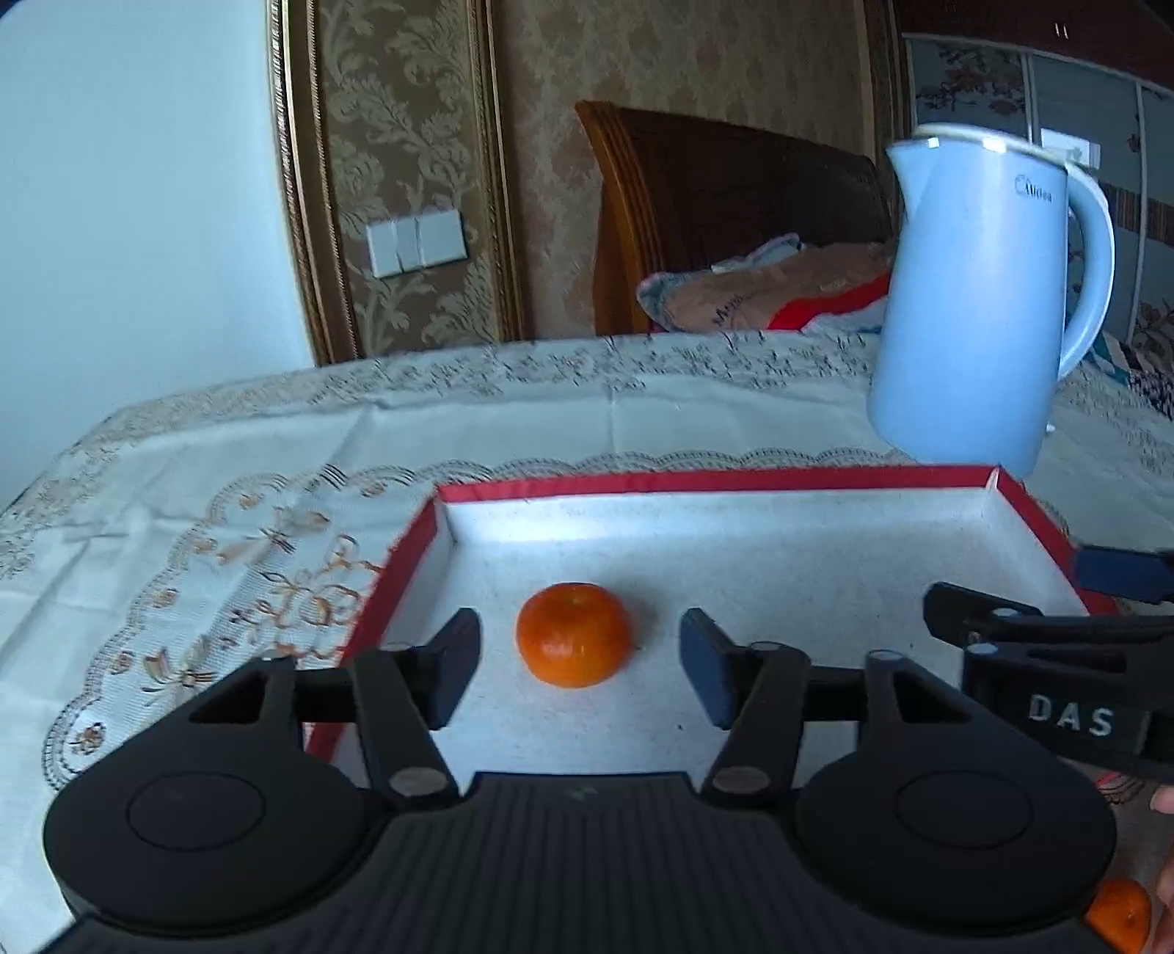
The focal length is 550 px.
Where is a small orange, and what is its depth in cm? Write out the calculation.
Location: (572, 627)
Edges: (516, 635), (632, 635)
Apparent size = 632 - 516 = 116 px
Actual size ≈ 4.2 cm
Distance from the camera = focal length * actual size / apparent size = 550 * 4.2 / 116 = 19.9 cm
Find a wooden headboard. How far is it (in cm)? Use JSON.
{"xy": [695, 194], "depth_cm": 115.0}
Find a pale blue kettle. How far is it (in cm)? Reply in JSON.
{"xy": [976, 343], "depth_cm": 27.6}
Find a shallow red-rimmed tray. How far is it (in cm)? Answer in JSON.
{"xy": [821, 561], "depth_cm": 24.6}
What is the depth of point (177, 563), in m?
0.282
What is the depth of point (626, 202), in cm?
101.5
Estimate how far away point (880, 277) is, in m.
1.261
